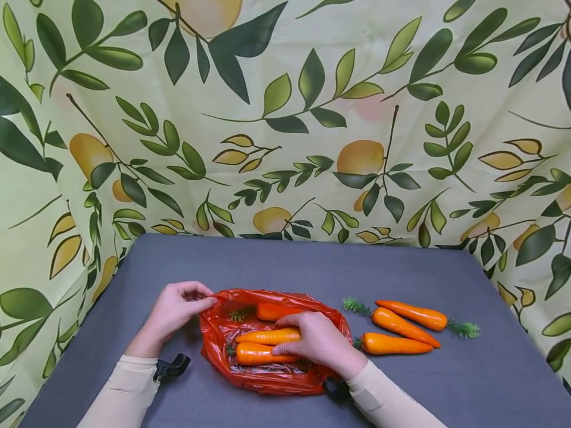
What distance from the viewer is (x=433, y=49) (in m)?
0.445

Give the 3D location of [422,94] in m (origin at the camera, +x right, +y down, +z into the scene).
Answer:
(0.247, -0.240, 0.509)

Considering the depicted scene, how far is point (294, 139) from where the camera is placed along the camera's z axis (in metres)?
0.585

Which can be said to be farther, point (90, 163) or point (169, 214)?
point (169, 214)

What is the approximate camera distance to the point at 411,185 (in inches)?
27.37

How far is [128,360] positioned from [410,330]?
557 mm

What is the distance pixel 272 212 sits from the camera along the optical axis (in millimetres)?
763

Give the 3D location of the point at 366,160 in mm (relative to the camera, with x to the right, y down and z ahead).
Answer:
(175, -127, 602)

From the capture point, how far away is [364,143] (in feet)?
1.915

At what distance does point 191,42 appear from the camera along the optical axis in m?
0.433

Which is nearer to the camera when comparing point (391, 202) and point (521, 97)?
point (521, 97)

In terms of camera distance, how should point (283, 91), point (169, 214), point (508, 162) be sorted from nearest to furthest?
point (283, 91), point (508, 162), point (169, 214)

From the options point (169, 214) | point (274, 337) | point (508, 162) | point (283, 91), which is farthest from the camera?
point (169, 214)

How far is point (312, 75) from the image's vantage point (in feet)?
1.572

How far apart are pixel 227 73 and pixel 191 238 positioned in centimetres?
53.6

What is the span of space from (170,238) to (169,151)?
1.124 ft

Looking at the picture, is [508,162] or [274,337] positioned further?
[508,162]

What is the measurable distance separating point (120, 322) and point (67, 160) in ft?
1.287

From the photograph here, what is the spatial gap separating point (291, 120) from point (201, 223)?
420 millimetres

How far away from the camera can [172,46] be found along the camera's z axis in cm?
44.0

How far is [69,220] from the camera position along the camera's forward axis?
0.386 meters

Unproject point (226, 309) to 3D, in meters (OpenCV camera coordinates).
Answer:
(-0.132, 0.237, 0.610)

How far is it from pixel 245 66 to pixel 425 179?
50.0cm
